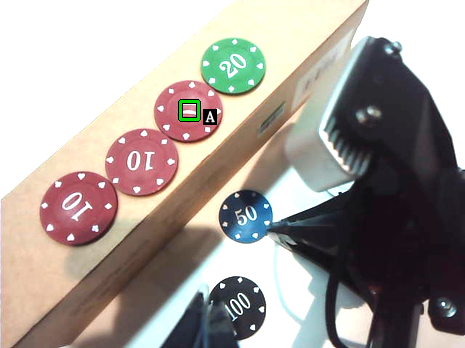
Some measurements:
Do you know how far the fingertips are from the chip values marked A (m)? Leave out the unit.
0.118
